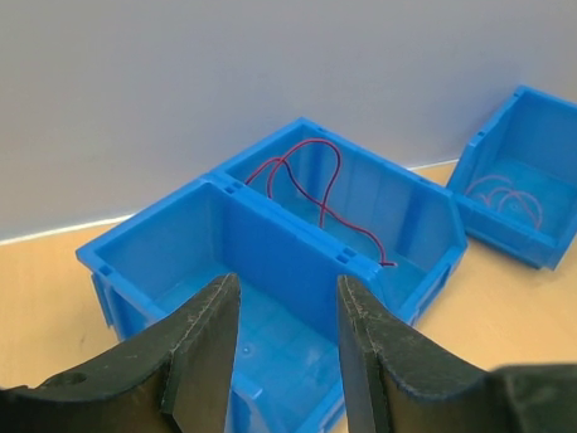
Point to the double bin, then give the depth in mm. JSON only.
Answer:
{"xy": [216, 190], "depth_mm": 491}

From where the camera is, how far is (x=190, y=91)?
21.06 inches

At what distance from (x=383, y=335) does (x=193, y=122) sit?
50.0cm

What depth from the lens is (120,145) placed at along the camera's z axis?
548 mm

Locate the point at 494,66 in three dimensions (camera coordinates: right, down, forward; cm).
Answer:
(27.8, -20.3, 65.8)

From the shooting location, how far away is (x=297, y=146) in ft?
1.85

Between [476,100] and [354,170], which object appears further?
[476,100]

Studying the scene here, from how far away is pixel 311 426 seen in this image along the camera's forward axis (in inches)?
14.55

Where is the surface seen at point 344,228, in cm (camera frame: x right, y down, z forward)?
(7.0, 1.5, 61.2)

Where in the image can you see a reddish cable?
[538,209]

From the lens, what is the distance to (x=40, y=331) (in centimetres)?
48.3

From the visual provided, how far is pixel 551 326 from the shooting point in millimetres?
519

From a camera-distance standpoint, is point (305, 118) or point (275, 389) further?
point (305, 118)

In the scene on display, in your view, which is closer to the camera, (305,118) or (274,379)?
(274,379)

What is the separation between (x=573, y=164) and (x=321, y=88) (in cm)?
38.9

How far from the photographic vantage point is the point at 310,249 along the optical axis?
0.44 metres

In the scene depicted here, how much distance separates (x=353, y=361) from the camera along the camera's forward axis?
9.8cm

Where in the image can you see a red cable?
(294, 173)

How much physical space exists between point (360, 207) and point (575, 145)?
1.114 feet

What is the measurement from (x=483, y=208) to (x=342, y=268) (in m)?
0.24
